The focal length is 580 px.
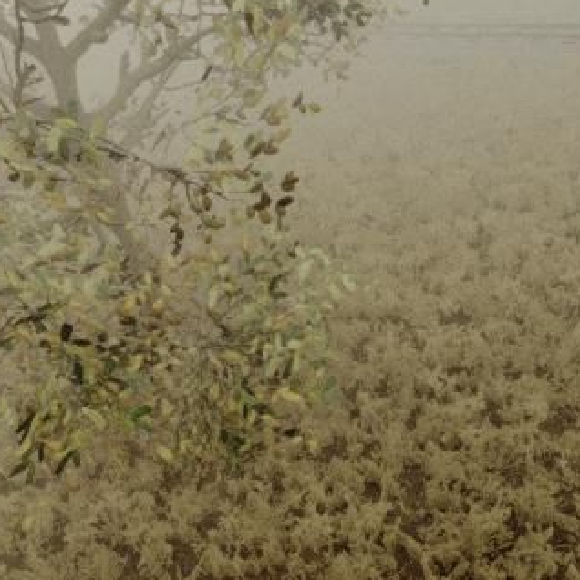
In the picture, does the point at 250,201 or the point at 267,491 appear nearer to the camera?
the point at 267,491

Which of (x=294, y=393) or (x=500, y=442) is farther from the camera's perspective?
(x=500, y=442)

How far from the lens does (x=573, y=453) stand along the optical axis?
26.1 feet

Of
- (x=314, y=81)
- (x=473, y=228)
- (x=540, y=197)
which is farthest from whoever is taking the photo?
(x=314, y=81)

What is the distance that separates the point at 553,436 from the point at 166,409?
5.13m

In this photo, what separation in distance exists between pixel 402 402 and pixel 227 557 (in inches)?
134

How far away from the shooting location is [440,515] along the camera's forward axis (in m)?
7.46

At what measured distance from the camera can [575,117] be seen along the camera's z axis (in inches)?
636

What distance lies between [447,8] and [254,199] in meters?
21.5

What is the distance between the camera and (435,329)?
10165mm

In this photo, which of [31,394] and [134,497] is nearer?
[31,394]

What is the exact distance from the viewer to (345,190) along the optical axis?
1462cm

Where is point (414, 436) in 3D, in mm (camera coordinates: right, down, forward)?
(1719, 2000, 8385)

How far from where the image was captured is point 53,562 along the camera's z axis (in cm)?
761

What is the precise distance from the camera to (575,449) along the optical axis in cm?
803

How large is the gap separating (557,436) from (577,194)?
7.07m

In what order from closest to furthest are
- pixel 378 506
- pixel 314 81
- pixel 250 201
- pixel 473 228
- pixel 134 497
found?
pixel 378 506
pixel 134 497
pixel 473 228
pixel 250 201
pixel 314 81

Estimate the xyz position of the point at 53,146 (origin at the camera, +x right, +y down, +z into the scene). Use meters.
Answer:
(-1.55, -0.95, 3.71)

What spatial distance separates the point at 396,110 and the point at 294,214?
6895 mm

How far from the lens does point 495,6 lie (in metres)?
27.9

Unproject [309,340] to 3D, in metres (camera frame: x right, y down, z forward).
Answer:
(0.20, 0.53, 6.56)

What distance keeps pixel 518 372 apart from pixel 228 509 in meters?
4.95

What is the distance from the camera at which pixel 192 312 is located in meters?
6.27
